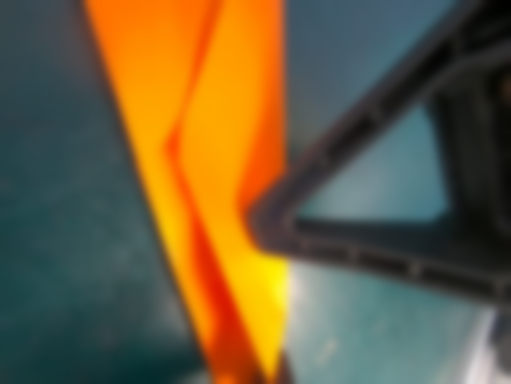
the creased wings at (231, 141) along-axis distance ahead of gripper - 1.1 inches
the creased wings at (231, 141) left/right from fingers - 0.6 inches left
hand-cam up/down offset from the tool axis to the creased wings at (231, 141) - 2.9 inches up
